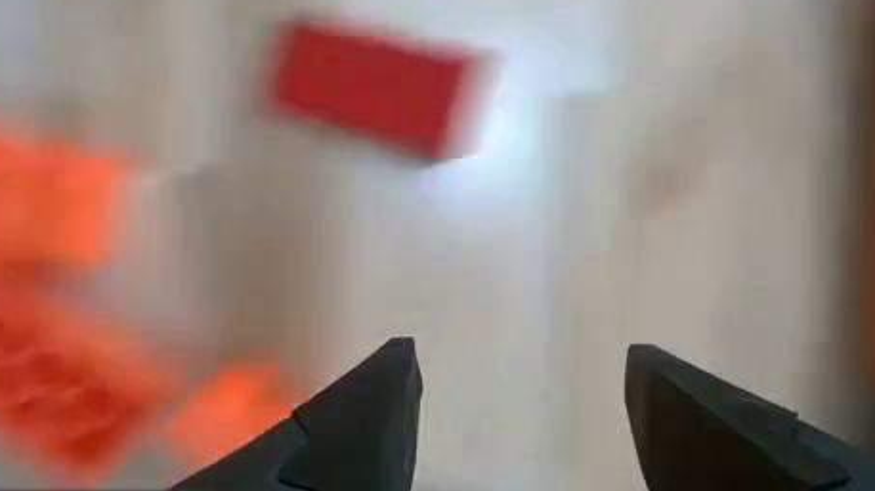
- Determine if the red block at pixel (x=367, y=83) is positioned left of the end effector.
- Yes
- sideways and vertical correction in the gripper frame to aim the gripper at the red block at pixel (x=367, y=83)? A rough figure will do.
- Left by 4 centimeters, up by 4 centimeters
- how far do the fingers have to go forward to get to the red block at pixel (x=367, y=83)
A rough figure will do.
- Approx. 9 centimeters
